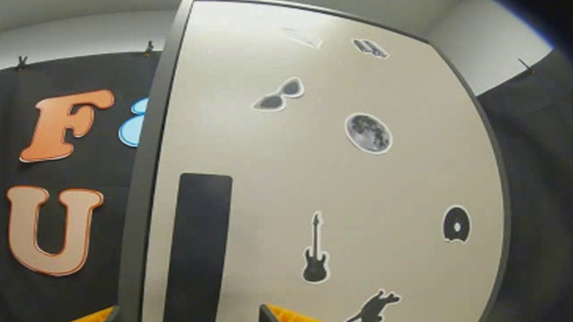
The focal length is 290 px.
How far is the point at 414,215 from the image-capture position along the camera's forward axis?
24.5 cm

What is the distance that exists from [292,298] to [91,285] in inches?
27.56

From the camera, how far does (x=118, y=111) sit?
0.713 m

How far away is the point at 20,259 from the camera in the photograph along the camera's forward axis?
0.484 meters

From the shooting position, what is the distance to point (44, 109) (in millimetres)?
619

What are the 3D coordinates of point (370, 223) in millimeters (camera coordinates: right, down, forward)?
(73, 55, 227)

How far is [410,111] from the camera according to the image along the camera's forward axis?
298mm

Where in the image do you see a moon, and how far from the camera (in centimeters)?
(368, 133), 26.6 centimeters

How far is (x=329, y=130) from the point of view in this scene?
0.253 metres

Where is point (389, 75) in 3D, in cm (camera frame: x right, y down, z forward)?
(13.2, -11.8, 31.8)

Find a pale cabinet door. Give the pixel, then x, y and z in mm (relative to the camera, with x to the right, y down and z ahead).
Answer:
(329, 230), at (36, 59, 215)

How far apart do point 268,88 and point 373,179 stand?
0.130 m

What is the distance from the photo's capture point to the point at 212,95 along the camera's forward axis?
23.8 cm

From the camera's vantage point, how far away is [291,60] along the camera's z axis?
285mm

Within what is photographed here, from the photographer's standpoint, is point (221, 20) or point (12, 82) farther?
point (12, 82)

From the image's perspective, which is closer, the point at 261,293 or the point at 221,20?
the point at 261,293

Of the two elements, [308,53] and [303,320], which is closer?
[303,320]

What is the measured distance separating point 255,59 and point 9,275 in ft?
3.031

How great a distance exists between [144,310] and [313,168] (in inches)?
7.07
